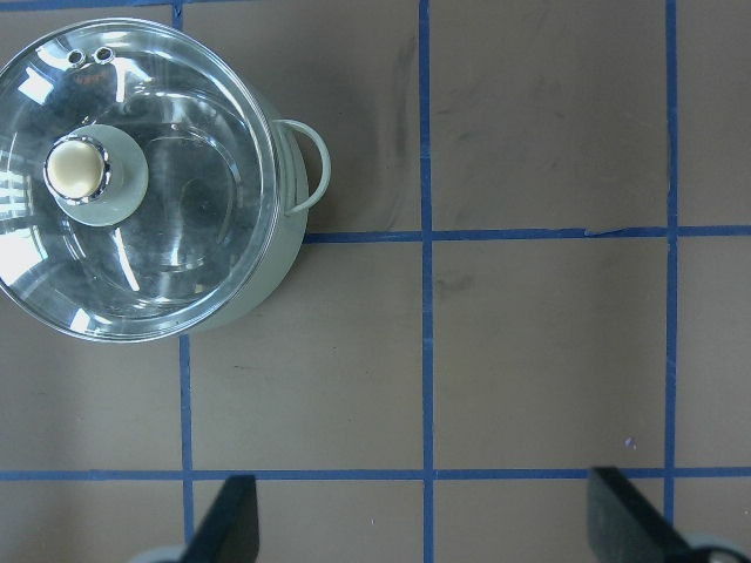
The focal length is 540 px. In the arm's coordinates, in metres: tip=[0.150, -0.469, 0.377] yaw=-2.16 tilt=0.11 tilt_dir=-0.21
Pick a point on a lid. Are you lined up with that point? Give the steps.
Lid: pixel (139, 194)
Going straight down, the gripper lands at: (407, 343)
Error right in the picture ≈ -0.182 m
Error up in the picture ≈ 0.123 m
Picture right, in the arm's axes = (cos(yaw), sin(yaw)) = (cos(-2.16), sin(-2.16)) = (-0.556, -0.831)
Picture up, in the arm's axes = (-sin(yaw), cos(yaw)) = (0.831, -0.556)
Move = error right × picture right + error up × picture up = -0.182 × (-0.556, -0.831) + 0.123 × (0.831, -0.556) = (0.203, 0.083) m
Goal = tip + move = (0.150, -0.469) + (0.203, 0.083) = (0.353, -0.386) m
Length of the move = √(0.203² + 0.083²) = 0.219 m
Lined up (within 0.02 m)? 0.219 ≥ 0.02, so no
